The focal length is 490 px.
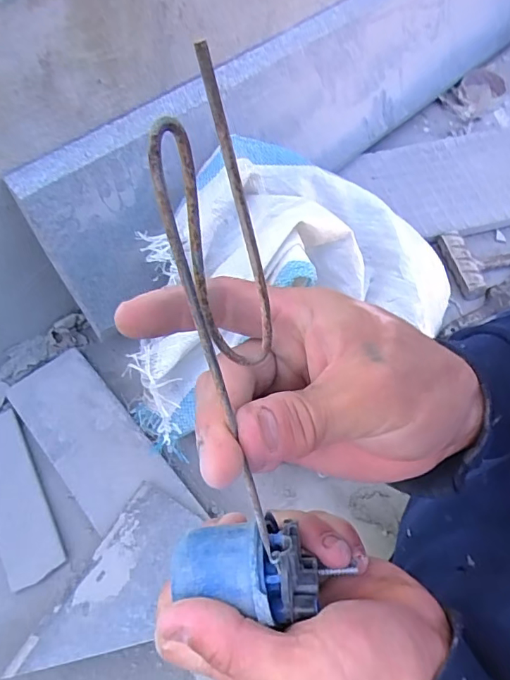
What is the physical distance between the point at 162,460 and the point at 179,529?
0.078 metres

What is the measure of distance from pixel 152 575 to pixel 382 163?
0.626m

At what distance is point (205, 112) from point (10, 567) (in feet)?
1.641

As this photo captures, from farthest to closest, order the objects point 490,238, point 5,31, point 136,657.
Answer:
1. point 490,238
2. point 136,657
3. point 5,31

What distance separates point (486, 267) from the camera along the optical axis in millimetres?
654

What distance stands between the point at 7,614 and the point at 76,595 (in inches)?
3.28

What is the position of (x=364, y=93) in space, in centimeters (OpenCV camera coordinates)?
(14.8, -33.3, 65.5)

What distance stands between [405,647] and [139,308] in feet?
0.528

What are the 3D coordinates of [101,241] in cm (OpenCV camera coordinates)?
(-15.6, -9.9, 49.2)

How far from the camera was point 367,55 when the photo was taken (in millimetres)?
630

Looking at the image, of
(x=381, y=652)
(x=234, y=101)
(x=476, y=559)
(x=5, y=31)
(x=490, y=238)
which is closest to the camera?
(x=381, y=652)

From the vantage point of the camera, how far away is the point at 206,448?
0.518ft

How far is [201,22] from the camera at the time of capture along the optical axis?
0.491 metres

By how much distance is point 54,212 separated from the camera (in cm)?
45.0

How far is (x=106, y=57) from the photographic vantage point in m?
0.427

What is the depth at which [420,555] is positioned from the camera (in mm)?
325

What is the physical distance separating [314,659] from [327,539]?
56 millimetres

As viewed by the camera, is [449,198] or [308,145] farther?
[449,198]

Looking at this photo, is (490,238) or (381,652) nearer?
(381,652)

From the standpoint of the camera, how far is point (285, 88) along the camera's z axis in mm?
570

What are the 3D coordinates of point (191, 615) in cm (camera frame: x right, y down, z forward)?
(-2.4, 10.5, 18.6)

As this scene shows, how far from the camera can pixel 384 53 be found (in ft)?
2.136

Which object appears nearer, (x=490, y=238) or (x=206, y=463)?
(x=206, y=463)
